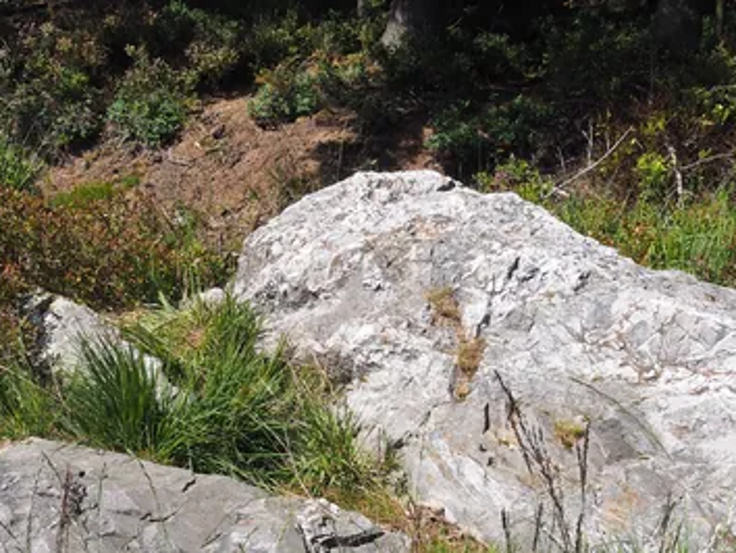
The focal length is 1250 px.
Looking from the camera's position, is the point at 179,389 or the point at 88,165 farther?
the point at 88,165

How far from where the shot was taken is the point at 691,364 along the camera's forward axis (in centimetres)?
468

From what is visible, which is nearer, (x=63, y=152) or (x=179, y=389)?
(x=179, y=389)

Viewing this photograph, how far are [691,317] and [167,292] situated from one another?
3.04m

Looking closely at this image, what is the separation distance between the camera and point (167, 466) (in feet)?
15.2

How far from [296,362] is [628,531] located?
192cm

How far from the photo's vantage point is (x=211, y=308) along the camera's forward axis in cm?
605

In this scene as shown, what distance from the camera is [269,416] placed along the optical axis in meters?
5.15

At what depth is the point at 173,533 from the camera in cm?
416

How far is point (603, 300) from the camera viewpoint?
509 cm

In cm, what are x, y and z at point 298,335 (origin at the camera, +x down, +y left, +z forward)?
(27, 32, 568)

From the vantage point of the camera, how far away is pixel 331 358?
5505 millimetres

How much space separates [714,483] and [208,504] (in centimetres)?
172

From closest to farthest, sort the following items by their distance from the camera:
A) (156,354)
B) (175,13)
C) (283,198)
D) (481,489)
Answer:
(481,489), (156,354), (283,198), (175,13)

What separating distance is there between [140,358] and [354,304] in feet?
3.80

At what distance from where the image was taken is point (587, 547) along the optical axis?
3.50m

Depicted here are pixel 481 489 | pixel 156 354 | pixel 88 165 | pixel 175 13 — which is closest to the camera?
pixel 481 489

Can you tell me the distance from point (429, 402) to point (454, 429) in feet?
0.80

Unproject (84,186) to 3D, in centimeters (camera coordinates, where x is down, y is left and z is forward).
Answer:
(-84, 263, 1160)

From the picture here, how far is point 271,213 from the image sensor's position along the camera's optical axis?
35.5ft

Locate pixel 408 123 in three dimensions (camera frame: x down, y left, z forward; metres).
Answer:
(-1.55, -0.41, 13.07)

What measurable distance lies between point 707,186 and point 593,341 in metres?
5.35

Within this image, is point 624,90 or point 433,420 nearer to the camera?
point 433,420
